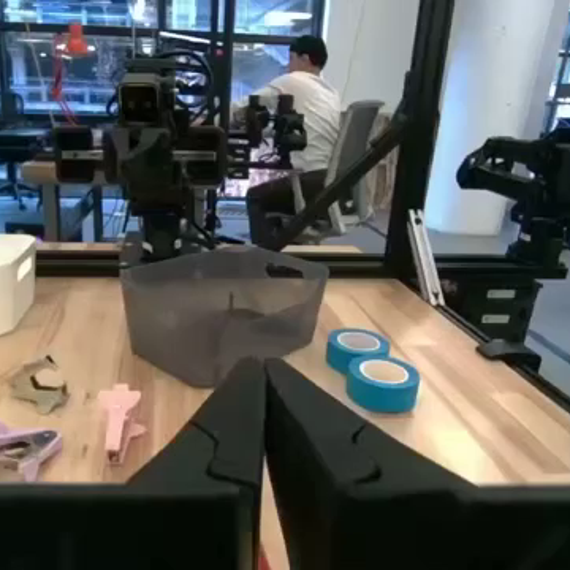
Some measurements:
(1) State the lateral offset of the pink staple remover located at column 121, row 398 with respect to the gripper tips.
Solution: left: 8.2 centimetres
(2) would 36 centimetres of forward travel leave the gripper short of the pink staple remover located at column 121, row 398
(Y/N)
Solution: N
